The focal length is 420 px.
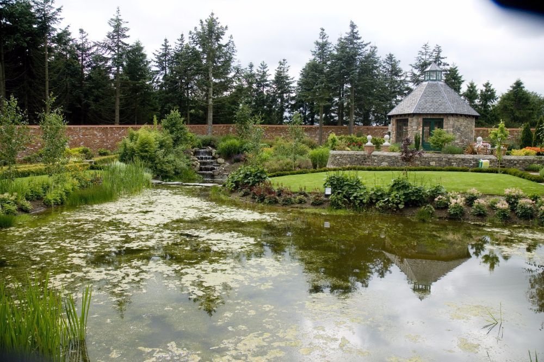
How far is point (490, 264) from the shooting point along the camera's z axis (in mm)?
6664

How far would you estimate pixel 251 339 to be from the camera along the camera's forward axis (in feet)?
13.3

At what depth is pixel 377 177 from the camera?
548 inches

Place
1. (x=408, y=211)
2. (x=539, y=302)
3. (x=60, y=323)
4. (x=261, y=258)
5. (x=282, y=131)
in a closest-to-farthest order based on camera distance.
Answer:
1. (x=60, y=323)
2. (x=539, y=302)
3. (x=261, y=258)
4. (x=408, y=211)
5. (x=282, y=131)

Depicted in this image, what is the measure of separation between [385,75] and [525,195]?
96.8 feet

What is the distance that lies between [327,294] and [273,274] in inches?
41.2

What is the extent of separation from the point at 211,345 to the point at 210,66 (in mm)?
28030

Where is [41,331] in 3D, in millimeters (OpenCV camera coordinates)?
(-1892, 1237, 3461)

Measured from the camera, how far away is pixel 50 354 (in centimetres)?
343

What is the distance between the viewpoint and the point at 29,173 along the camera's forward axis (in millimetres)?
15398

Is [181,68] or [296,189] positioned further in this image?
[181,68]

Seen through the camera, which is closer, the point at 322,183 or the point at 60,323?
the point at 60,323

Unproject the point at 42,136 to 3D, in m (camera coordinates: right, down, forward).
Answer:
(-6.69, -1.28, 12.27)

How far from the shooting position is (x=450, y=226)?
9578mm

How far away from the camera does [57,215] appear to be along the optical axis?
10242 millimetres

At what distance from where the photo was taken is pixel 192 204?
12062 millimetres

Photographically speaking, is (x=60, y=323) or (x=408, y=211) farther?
(x=408, y=211)

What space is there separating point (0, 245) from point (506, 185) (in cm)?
1252

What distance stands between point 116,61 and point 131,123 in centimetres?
620

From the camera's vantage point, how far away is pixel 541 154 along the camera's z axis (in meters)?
17.8

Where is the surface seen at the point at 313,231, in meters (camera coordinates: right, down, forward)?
(0.87, 1.08, 8.97)

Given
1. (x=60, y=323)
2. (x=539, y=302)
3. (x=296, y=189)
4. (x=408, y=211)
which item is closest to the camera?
(x=60, y=323)

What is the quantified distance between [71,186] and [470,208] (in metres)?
11.2
